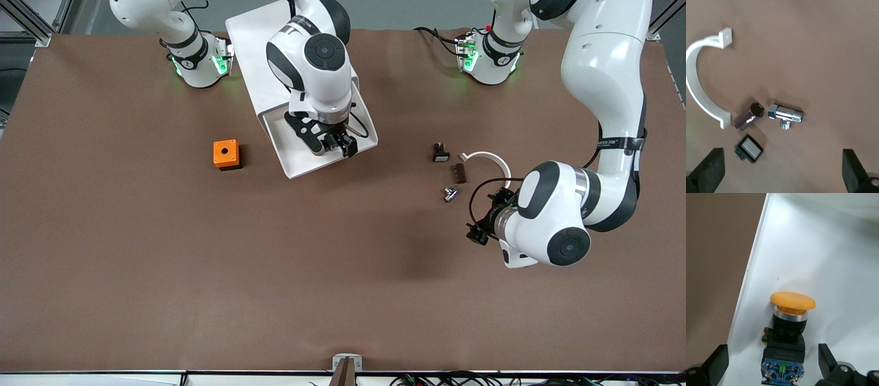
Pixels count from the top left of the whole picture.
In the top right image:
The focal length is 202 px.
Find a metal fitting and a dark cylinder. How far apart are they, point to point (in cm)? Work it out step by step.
Metal fitting: pixel (786, 114), depth: about 33.9 cm
Dark cylinder: pixel (748, 115), depth: about 36.1 cm
Gap across the image: about 6.9 cm
Depth gap = 36.1 - 33.9 = 2.2 cm
Straight-line distance = sqrt(gap across the image^2 + depth gap^2) = sqrt(6.9^2 + 2.2^2) = 7.2 cm
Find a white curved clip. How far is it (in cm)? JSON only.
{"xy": [698, 81], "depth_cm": 40.0}
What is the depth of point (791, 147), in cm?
39.3
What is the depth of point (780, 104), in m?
0.356
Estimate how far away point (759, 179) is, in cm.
47.7
